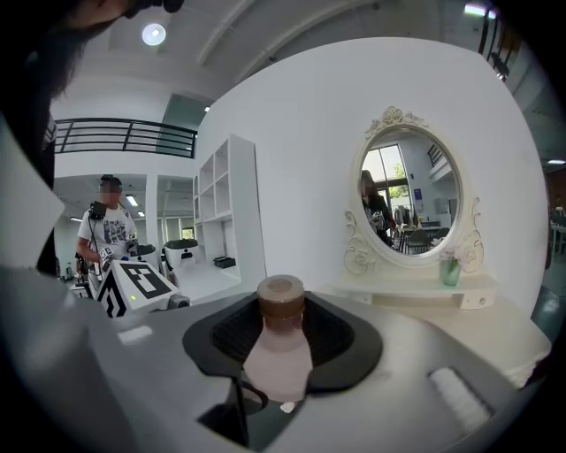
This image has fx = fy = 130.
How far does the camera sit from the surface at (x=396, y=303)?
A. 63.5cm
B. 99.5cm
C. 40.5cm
C. 40.5cm
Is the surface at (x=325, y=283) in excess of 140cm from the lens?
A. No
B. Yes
A. No
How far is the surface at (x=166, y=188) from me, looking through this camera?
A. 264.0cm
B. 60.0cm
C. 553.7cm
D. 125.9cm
A. 264.0cm
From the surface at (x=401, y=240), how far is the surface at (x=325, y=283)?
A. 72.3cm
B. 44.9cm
B. 44.9cm
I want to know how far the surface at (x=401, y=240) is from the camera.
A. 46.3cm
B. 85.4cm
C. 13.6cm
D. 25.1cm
A. 46.3cm
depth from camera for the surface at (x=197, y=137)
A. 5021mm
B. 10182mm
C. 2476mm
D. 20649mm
C. 2476mm
